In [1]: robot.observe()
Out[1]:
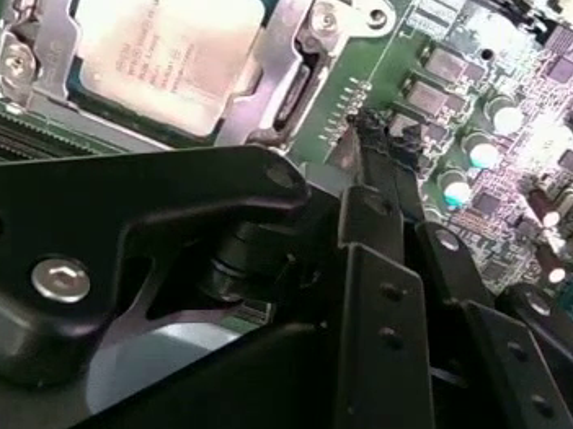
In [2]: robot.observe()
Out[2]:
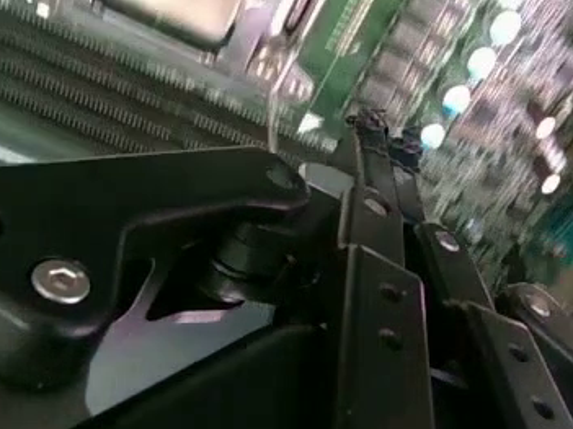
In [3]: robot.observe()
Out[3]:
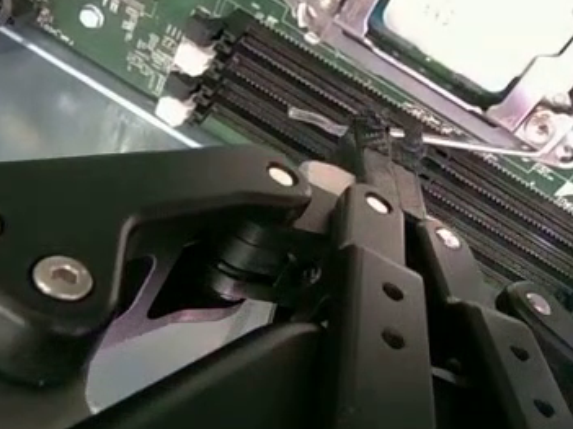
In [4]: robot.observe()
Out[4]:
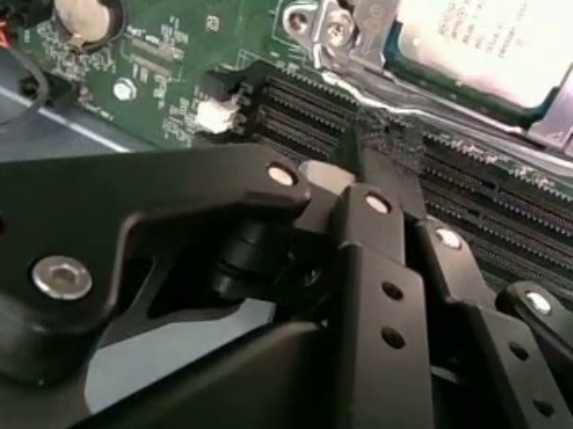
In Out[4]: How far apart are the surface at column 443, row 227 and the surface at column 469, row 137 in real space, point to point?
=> about 51 mm
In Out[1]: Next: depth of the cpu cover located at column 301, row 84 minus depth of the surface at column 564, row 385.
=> about 73 mm
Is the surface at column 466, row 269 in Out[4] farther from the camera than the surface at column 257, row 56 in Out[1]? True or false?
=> false
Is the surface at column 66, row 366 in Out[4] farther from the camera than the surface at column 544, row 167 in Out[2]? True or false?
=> false
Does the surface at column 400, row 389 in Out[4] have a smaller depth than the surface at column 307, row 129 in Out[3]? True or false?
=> true
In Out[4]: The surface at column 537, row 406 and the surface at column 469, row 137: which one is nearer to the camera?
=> the surface at column 537, row 406
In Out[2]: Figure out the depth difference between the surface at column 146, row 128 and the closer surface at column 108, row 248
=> about 141 mm
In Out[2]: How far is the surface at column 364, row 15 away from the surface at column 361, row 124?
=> about 54 mm
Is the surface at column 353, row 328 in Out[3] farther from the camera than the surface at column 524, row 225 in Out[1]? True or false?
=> false
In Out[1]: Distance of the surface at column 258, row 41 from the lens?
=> about 168 mm
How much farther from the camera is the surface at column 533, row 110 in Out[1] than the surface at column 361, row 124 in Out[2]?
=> 27 mm
